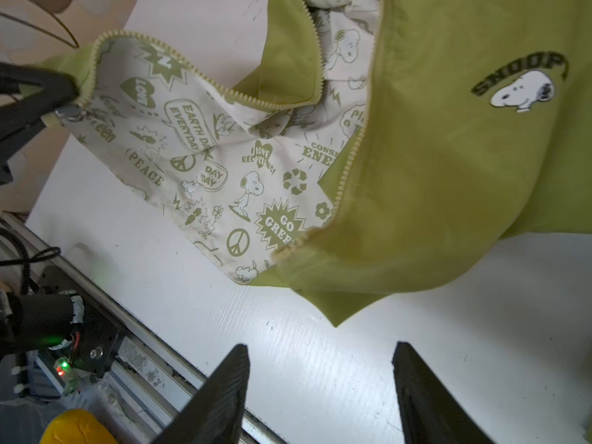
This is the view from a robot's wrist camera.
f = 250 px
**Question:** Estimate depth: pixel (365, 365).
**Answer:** 222 millimeters from the camera.

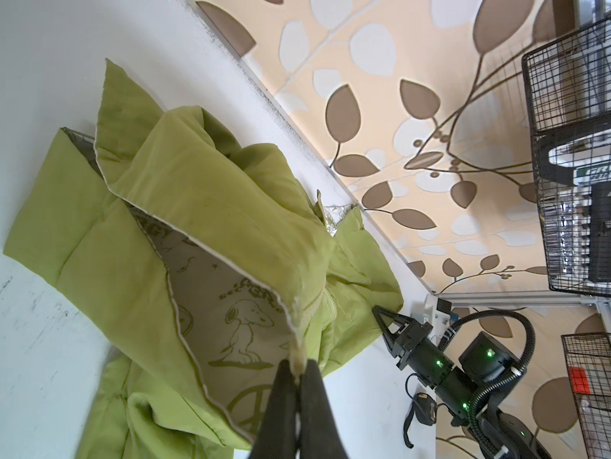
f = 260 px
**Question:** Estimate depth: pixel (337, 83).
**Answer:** 465 millimeters from the camera.

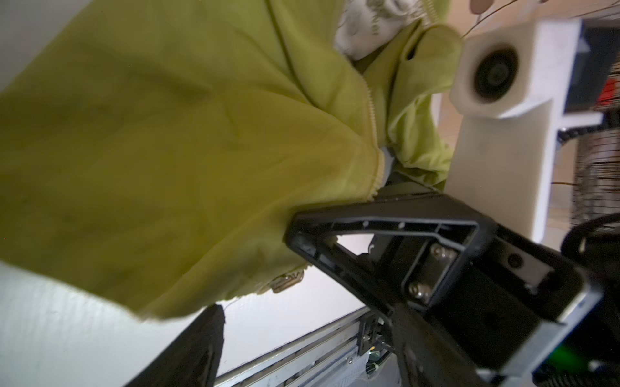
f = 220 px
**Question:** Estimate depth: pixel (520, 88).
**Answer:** 96 millimeters from the camera.

